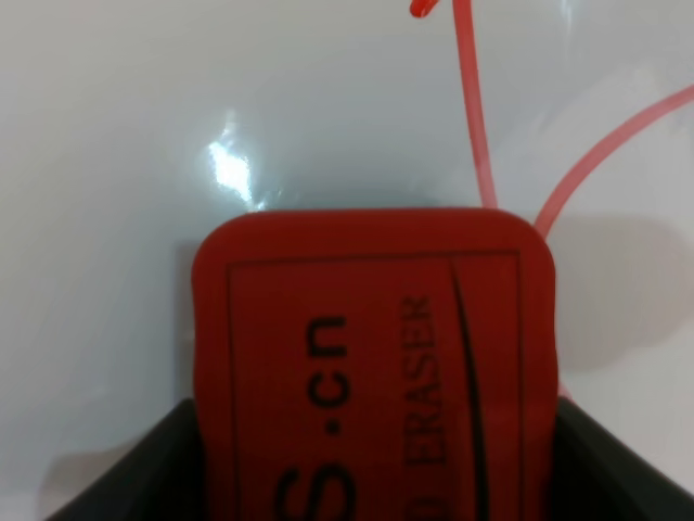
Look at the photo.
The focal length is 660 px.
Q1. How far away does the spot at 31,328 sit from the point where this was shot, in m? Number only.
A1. 0.120

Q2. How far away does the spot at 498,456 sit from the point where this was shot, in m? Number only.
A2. 0.097

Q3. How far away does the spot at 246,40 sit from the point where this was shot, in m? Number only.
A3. 0.118

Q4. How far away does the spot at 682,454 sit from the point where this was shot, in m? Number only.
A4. 0.135

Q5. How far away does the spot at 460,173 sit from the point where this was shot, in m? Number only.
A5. 0.124

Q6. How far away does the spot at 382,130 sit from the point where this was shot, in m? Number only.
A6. 0.122

